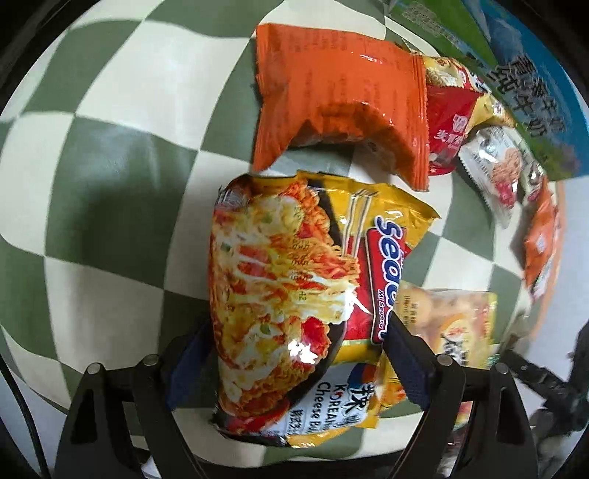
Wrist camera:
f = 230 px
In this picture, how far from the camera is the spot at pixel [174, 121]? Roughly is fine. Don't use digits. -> Nine centimetres
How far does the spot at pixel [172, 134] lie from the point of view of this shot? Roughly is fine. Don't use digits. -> Nine centimetres
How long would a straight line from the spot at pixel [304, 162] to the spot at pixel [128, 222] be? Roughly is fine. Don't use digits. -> Ten centimetres
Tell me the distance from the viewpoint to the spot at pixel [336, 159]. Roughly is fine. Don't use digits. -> Twelve centimetres
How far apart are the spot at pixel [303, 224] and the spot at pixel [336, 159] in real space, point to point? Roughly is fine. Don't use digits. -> Six centimetres
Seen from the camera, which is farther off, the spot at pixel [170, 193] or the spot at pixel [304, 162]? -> The spot at pixel [304, 162]
